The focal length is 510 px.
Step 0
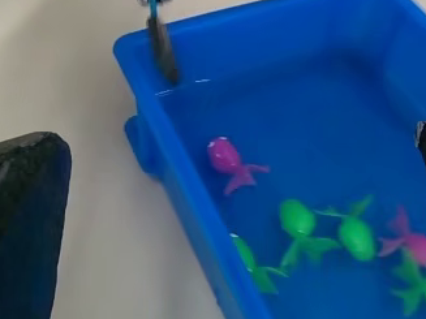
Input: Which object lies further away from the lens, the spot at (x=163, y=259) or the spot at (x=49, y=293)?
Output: spot at (x=163, y=259)
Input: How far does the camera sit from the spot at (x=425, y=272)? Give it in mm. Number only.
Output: 271
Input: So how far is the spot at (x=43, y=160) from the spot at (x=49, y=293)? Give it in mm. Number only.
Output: 21
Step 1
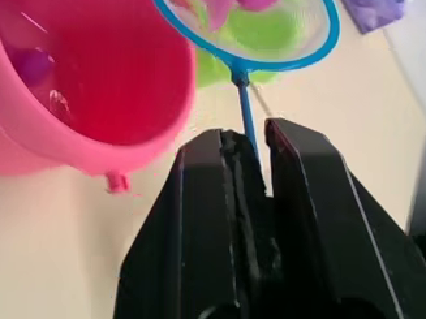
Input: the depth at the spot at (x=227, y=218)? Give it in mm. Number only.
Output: 66
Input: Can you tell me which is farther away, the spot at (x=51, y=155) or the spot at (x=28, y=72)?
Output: spot at (x=28, y=72)
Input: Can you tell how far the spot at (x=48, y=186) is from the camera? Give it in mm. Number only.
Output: 250
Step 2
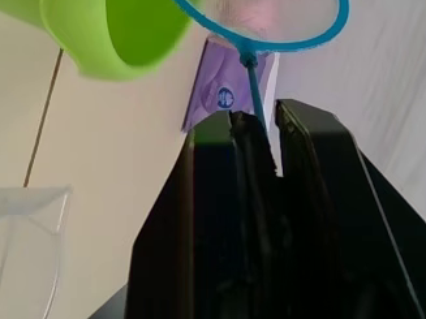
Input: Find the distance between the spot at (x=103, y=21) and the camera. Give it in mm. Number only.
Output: 168
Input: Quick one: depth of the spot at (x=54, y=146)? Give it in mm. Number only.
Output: 324
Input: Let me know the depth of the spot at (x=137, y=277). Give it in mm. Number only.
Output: 64
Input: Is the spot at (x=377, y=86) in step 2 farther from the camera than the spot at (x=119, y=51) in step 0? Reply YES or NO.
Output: YES.
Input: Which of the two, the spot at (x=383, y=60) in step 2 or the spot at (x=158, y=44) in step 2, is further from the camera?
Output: spot at (x=383, y=60) in step 2
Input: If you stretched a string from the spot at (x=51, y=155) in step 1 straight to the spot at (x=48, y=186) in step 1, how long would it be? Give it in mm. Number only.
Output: 75
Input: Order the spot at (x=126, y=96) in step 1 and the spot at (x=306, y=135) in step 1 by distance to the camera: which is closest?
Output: spot at (x=306, y=135) in step 1
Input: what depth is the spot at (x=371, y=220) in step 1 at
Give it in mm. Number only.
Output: 67
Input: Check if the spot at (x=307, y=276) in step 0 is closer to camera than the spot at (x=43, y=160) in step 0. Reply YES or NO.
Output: NO.
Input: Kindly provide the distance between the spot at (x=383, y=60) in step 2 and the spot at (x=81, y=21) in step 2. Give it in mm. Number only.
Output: 521
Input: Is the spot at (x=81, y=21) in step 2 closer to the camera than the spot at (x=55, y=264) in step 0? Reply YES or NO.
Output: NO.
